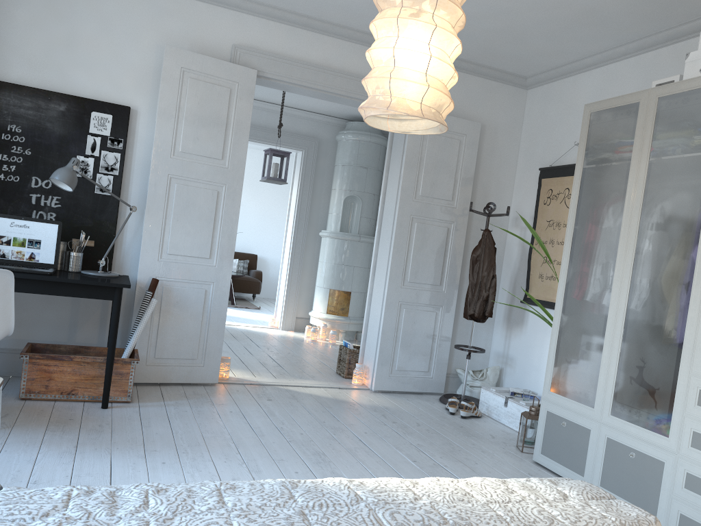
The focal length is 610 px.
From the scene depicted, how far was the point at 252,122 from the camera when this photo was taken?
7.54m

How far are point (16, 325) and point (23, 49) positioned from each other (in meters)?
1.82

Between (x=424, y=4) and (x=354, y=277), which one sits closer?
(x=424, y=4)

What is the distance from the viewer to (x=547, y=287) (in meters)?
4.82

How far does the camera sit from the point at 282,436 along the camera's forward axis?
3.55m

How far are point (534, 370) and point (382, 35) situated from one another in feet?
11.6

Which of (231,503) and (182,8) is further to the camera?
(182,8)

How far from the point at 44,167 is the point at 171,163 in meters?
0.81

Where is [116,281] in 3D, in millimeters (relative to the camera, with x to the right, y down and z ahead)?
(-1424, 42, 3685)

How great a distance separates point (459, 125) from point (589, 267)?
1991 mm

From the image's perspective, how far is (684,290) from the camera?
4.73 metres

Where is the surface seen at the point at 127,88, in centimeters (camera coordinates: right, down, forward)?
(-154, -129, 420)

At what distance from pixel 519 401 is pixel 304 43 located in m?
3.12

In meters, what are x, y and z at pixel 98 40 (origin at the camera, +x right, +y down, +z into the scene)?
(-1.70, -1.58, 4.11)

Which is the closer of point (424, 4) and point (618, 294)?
point (424, 4)

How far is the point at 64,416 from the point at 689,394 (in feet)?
10.6

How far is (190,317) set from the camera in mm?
4371

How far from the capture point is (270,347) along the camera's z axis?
21.2 feet

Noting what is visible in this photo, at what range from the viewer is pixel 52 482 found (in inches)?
100

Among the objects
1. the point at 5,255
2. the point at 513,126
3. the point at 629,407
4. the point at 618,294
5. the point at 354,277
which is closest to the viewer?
the point at 618,294

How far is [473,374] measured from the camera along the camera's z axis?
204 inches

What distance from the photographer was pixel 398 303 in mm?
4999

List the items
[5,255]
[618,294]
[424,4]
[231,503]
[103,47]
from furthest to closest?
[103,47] → [5,255] → [618,294] → [424,4] → [231,503]
